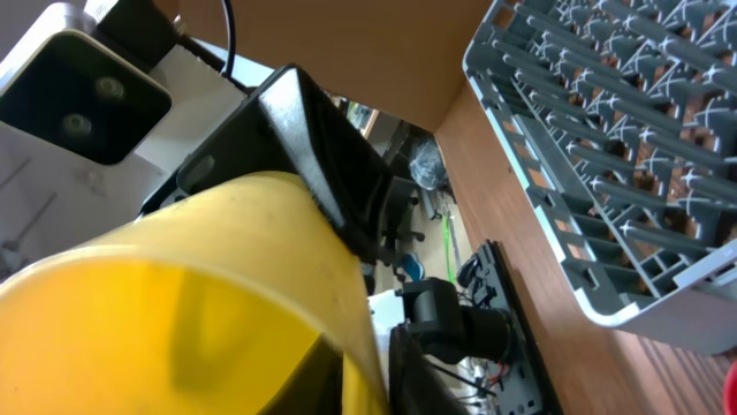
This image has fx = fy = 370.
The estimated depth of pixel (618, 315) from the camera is 10.4in.
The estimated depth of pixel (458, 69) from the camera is 29.0in.
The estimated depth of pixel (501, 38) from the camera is 21.4in.
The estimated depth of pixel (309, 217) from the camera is 4.1in.
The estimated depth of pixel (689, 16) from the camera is 13.7in.
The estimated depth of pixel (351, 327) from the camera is 3.0in.
